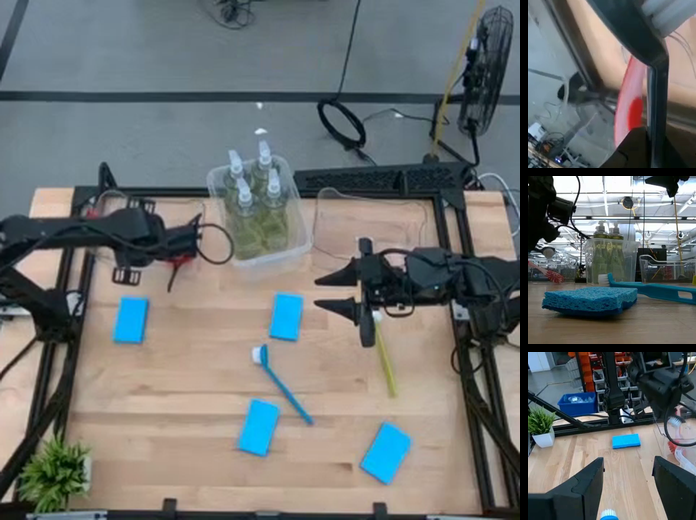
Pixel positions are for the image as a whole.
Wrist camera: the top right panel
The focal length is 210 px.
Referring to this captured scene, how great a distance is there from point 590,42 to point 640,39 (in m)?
0.224

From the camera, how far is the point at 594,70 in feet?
1.045

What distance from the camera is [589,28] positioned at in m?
0.264

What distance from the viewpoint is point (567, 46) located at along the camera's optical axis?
293 millimetres

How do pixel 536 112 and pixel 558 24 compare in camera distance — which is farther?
pixel 536 112

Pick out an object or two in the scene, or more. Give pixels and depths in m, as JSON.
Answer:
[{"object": "dark grey brush", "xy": [655, 73], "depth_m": 0.071}]

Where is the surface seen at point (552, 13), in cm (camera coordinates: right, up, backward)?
(-7.3, 8.7, -26.9)

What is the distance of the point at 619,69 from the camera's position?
0.286m

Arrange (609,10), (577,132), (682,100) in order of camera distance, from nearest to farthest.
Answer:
(609,10) → (682,100) → (577,132)

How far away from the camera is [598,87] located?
331 millimetres

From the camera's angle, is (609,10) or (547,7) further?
(547,7)

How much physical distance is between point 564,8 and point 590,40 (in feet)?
0.159

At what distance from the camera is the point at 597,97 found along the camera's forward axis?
32.7 cm

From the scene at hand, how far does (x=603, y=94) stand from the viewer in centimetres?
32.7

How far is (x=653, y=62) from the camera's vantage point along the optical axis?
2.67 inches

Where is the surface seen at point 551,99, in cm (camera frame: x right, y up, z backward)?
(-84.2, -22.1, -300.4)

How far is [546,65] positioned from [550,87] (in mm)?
393

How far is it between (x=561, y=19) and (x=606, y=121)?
18.4cm
